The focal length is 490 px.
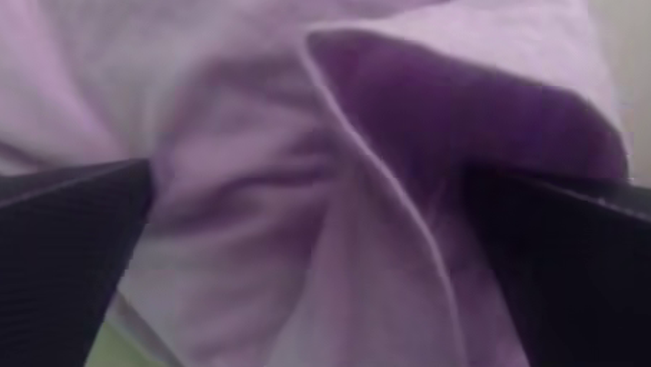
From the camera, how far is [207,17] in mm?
99

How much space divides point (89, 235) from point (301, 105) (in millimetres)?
49

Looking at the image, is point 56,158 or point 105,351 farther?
point 105,351

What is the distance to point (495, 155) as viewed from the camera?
0.324 ft

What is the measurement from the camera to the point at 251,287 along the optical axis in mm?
108

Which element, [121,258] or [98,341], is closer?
[121,258]

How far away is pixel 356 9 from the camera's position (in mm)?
96

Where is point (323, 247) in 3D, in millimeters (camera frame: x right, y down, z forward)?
(0, 13, 103)

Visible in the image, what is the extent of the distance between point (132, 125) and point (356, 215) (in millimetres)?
53

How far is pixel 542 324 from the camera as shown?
0.082m

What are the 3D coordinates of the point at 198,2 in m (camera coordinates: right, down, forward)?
(-0.028, -0.039, 0.100)

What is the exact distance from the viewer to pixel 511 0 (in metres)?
0.091

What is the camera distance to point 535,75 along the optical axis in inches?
3.24

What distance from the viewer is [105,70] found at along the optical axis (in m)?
0.106

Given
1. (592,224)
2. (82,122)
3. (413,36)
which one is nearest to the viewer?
(592,224)

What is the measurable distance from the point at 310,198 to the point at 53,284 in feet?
0.178

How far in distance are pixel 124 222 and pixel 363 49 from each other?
58 millimetres

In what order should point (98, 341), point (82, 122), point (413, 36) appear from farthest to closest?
point (98, 341), point (82, 122), point (413, 36)

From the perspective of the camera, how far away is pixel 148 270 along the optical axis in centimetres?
10.9

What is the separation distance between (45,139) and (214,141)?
0.044 metres

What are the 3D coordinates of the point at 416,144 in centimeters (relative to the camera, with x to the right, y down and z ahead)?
(1.9, -0.8, 10.1)

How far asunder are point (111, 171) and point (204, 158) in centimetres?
2.3

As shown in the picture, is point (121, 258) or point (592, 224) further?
point (121, 258)
